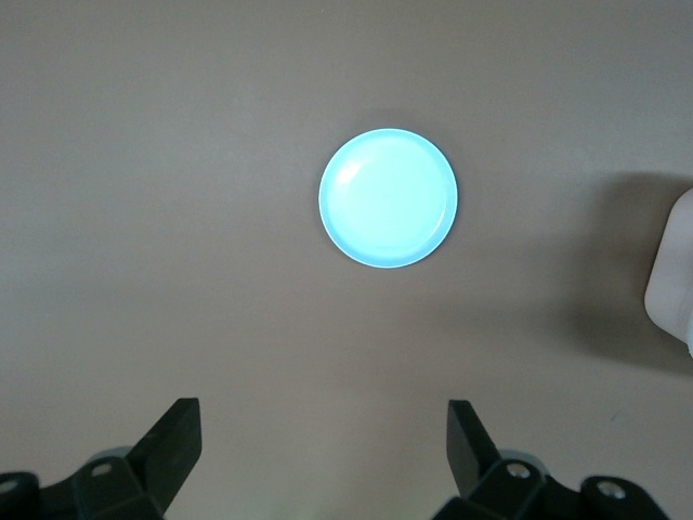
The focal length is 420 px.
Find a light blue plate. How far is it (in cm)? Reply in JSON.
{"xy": [389, 199], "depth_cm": 57.5}
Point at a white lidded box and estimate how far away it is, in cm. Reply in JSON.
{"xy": [674, 271], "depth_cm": 49.4}
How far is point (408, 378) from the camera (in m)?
0.620
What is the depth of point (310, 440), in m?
0.655
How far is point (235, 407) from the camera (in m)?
0.661
